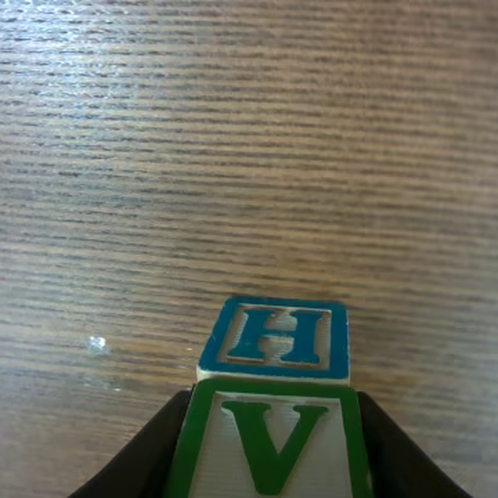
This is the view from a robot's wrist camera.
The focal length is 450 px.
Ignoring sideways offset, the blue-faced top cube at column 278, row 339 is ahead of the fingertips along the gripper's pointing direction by 6 mm.
